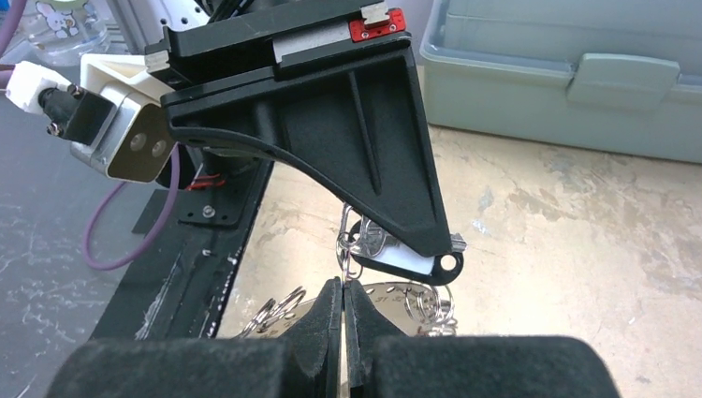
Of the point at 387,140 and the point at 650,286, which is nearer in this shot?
the point at 387,140

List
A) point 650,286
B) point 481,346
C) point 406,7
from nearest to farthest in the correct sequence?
point 481,346 → point 650,286 → point 406,7

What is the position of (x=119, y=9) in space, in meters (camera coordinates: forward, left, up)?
(0.595, 0.342, 0.279)

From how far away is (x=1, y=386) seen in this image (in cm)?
33.8

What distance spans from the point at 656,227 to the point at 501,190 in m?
0.164

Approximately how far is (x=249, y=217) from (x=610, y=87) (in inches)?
16.18

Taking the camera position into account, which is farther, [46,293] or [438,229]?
[46,293]

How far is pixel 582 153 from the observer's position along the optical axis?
513 mm

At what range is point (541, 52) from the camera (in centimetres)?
43.9

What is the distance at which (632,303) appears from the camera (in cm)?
37.6

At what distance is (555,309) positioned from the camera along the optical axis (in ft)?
1.232

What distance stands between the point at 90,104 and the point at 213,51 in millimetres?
69

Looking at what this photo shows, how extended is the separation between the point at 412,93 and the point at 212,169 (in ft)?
1.238

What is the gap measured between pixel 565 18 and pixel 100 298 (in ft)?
1.774

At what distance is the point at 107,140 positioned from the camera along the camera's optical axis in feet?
0.592

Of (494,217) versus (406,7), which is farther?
(406,7)

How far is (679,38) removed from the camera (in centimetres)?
39.6

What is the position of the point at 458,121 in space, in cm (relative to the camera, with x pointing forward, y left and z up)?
(53.1, -14.0, 10.1)

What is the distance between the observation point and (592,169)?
1.615 ft

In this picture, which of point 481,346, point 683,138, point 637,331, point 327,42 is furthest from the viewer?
point 683,138

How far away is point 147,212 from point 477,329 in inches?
14.81

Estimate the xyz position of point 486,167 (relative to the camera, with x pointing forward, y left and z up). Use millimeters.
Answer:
(502, -167, 39)

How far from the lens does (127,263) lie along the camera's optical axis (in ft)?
1.374
